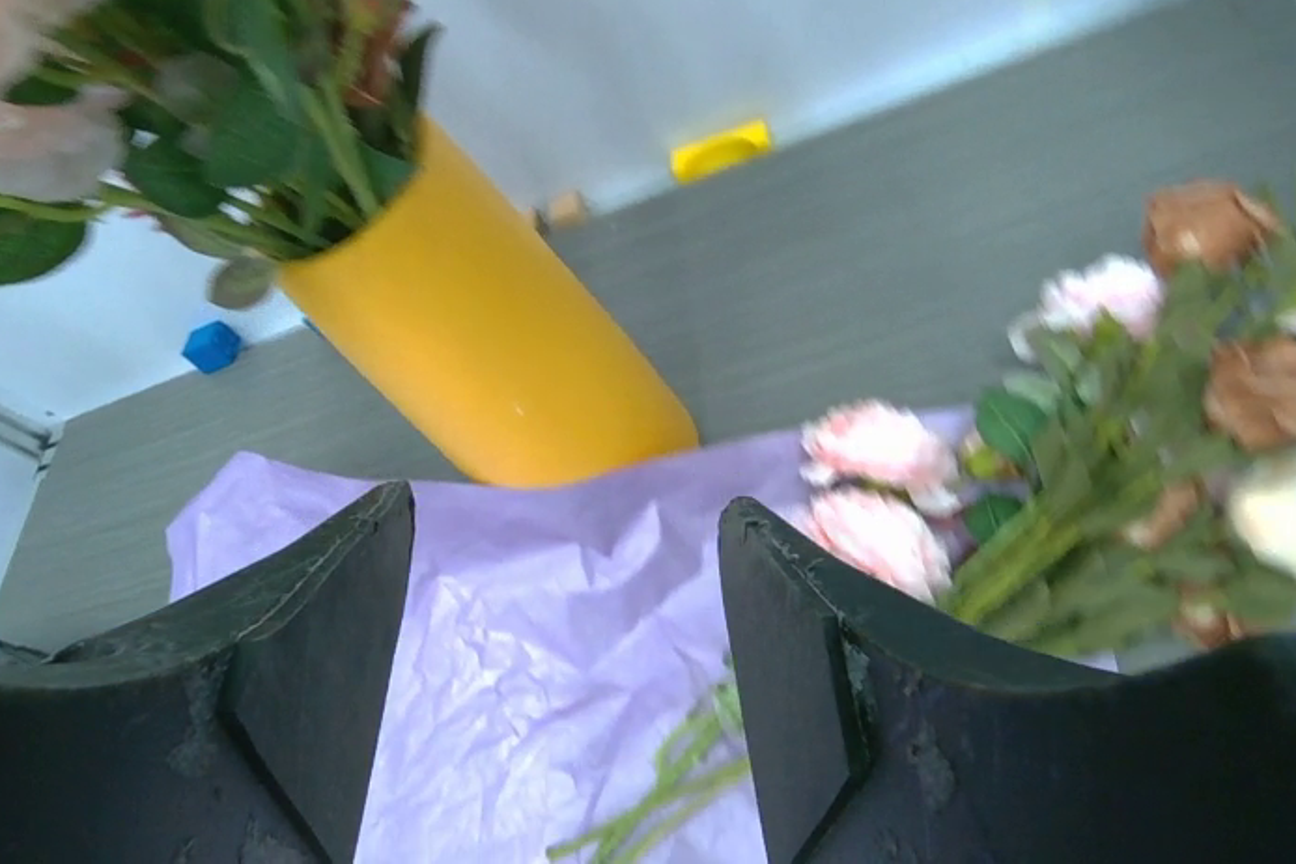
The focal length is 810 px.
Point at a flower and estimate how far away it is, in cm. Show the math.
Pixel: (1274, 387)
Edges: (1263, 340), (1278, 445)
Span in the image = √((1278 - 1263)² + (445 - 340)²) = 106 px
Actual span ≈ 4.0 cm
Depth = focal length · actual span / span in the image = 810 · 4.0 / 106 = 30.6 cm
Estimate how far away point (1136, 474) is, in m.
0.330
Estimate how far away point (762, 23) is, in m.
0.555
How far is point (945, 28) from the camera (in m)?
0.559
